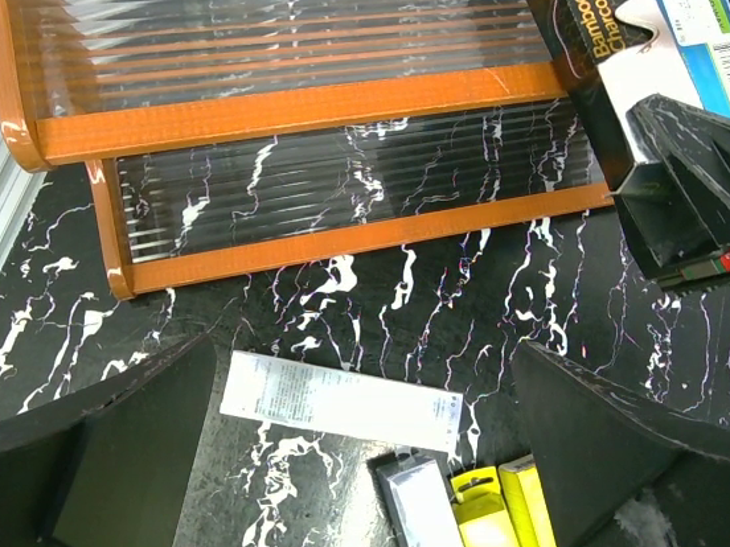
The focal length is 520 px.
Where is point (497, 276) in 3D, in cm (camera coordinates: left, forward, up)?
(-11.4, 44.2, -0.3)

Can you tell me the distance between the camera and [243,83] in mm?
433

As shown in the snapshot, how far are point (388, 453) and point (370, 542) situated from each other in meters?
0.065

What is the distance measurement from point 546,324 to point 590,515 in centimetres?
36.1

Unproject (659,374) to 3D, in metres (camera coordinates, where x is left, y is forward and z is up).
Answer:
(-0.262, 0.449, -0.090)

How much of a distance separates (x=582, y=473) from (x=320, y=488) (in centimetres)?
31.4

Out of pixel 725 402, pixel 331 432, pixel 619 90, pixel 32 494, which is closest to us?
pixel 32 494

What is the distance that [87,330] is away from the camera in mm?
376

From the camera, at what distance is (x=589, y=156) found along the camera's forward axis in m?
0.484

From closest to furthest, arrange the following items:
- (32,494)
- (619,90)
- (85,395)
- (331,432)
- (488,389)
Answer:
(32,494), (85,395), (619,90), (331,432), (488,389)

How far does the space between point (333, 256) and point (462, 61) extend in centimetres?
23.0

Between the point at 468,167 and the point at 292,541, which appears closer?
the point at 292,541

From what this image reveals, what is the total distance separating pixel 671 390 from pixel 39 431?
19.57 inches

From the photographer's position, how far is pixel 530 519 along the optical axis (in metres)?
0.369

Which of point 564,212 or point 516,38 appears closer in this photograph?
point 564,212

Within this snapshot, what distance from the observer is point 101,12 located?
0.415 m

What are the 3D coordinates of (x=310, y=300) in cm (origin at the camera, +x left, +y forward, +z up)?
(4.3, 40.9, -2.2)

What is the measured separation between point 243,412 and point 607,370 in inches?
12.12

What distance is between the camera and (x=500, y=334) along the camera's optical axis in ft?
1.414

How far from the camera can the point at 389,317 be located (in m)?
0.417

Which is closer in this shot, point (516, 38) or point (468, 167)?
point (468, 167)

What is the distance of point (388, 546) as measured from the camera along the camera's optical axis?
0.380m

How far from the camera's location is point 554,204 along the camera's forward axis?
43.9 cm
